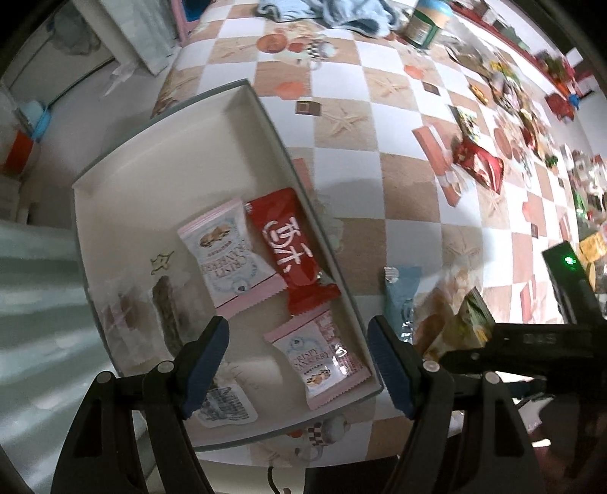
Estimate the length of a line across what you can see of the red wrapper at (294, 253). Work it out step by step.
Real span ≈ 9.5 cm
Opposite edges: (269, 194), (316, 306)
Apparent span = √((316 − 269)² + (306 − 194)²) = 121 px
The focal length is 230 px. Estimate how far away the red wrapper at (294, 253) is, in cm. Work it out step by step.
Distance = focal length × real span / apparent span = 230 × 9.5 / 121 = 18.1 cm
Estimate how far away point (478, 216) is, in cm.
19.8
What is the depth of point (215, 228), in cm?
16.9
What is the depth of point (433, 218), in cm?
19.5
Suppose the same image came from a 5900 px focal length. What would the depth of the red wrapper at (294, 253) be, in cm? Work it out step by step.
Distance = focal length × real span / apparent span = 5900 × 9.5 / 121 = 463.2 cm
